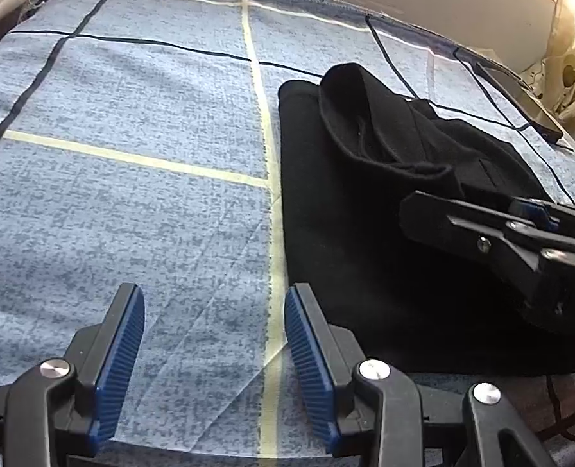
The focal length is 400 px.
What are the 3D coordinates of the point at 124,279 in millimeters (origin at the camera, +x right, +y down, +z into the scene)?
(-66, 20, 151)

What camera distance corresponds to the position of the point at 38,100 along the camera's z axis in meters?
0.20

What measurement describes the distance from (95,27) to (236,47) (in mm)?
135

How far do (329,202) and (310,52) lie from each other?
23.8 cm

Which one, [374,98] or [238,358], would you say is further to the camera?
[374,98]

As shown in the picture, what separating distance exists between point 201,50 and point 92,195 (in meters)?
0.20

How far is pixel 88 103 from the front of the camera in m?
0.22

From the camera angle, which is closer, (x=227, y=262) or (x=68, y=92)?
(x=227, y=262)

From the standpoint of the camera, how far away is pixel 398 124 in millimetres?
243

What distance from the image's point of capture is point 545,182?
347mm

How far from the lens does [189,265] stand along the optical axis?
0.17 meters

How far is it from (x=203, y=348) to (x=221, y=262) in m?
0.04

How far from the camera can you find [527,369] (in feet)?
0.59

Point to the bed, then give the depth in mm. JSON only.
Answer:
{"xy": [102, 160], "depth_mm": 191}

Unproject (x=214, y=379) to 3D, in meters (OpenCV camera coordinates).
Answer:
(-0.025, 0.054, 0.138)

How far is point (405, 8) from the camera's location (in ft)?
2.19

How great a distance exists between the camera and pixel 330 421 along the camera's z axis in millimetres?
75
